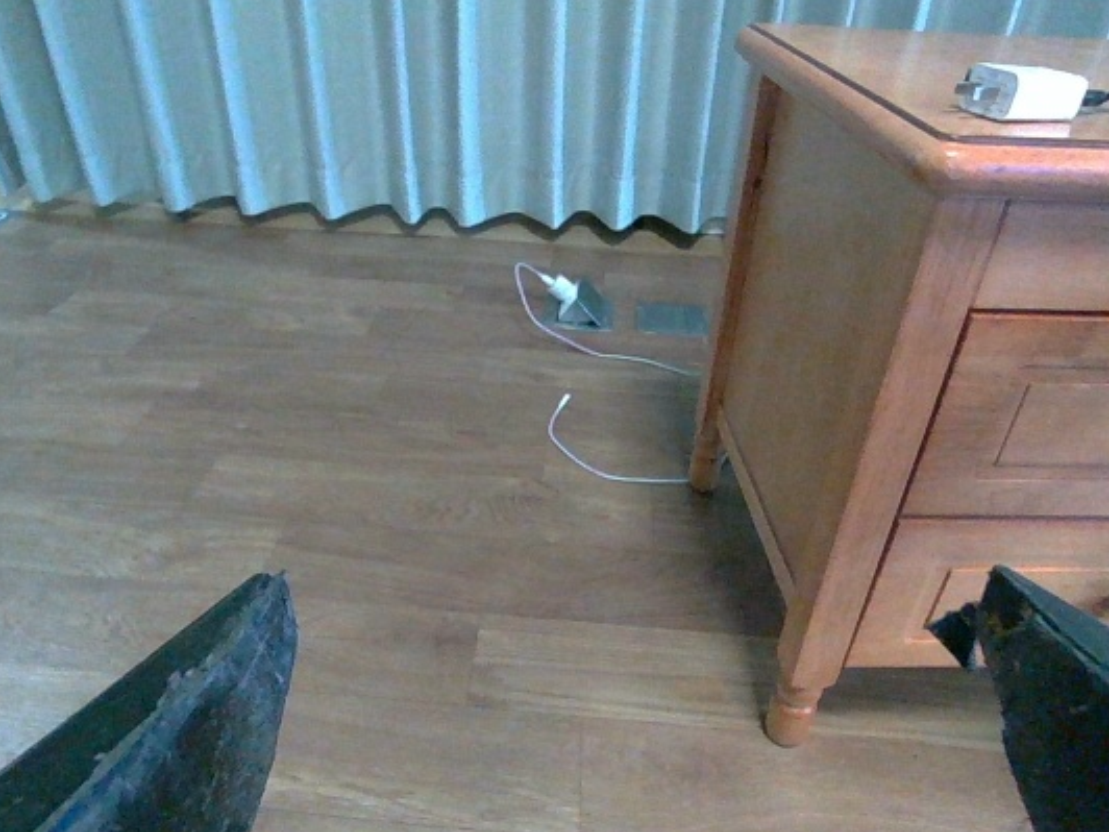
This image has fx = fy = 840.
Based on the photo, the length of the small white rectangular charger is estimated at 6.4cm.
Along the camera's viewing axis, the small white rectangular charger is 42.2cm out.
